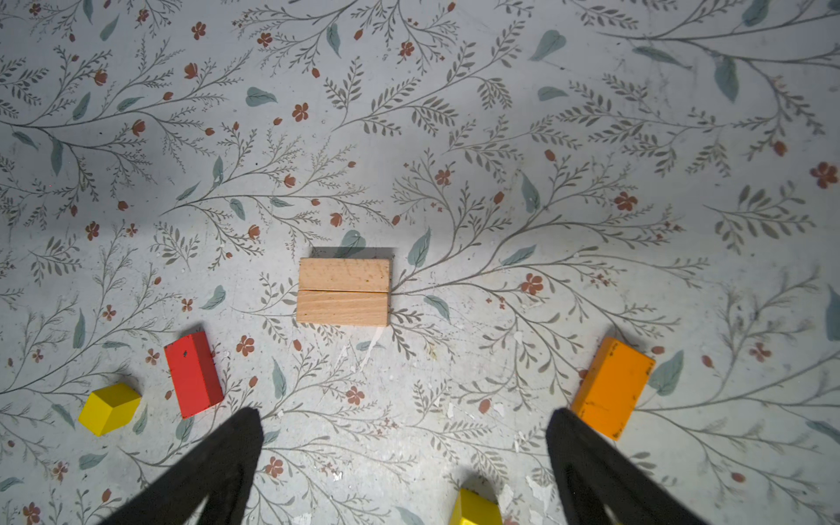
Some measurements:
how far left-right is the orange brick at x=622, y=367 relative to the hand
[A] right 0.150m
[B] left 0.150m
A
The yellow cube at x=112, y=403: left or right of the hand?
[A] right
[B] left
B
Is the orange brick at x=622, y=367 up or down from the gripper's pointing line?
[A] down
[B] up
A
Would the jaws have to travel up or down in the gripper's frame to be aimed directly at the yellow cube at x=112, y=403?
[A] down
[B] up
A
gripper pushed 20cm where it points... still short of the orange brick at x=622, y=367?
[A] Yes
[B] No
B
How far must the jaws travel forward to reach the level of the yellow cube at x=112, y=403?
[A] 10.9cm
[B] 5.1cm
A
